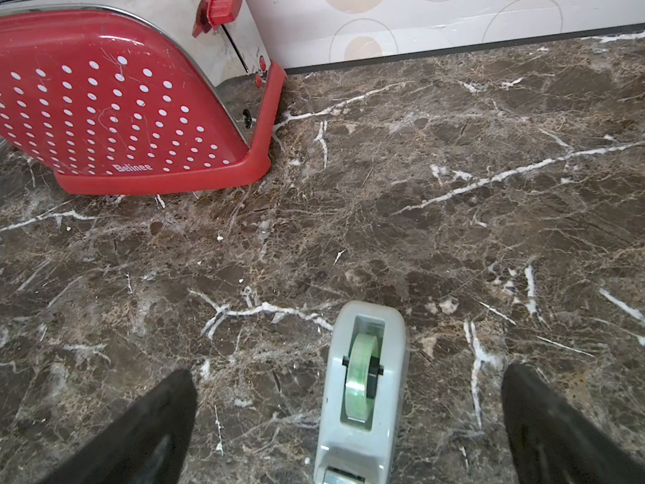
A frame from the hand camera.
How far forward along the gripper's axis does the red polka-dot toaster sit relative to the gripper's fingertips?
19.2cm in the pointing direction.
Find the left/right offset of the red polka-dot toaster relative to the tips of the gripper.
18.6cm left, approximately.
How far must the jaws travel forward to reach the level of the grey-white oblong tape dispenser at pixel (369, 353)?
8.8cm from the fingertips.
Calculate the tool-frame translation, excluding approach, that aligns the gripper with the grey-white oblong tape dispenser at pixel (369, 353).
Go 1.4cm right and 9.3cm down.
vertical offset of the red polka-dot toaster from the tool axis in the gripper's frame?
About 7.8cm up.
